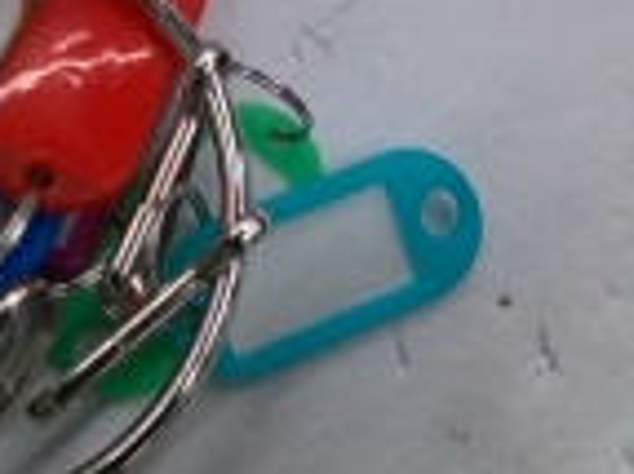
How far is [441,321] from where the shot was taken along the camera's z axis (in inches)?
5.70

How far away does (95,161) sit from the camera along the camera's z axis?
0.120 meters

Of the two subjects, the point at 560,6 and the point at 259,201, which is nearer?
the point at 259,201

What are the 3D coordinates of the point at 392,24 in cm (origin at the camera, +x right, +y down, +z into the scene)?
(1.1, -3.3, 15.2)

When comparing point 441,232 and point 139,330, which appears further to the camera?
point 441,232

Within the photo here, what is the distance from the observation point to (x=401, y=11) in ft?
0.500

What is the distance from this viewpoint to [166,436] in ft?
0.435

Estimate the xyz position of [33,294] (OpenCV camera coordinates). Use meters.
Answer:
(-0.035, 0.007, 0.117)

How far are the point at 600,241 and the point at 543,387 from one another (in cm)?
2.4

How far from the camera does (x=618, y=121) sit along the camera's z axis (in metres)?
0.157

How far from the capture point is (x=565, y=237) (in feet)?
0.497

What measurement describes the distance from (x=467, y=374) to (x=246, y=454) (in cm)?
3.3

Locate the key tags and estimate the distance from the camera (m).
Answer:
(68, 99), 0.120 m

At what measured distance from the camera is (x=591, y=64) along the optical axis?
6.21 inches

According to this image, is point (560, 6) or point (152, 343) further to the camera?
point (560, 6)

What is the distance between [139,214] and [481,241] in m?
0.053

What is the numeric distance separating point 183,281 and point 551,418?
0.190 feet

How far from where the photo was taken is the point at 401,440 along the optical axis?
140 millimetres
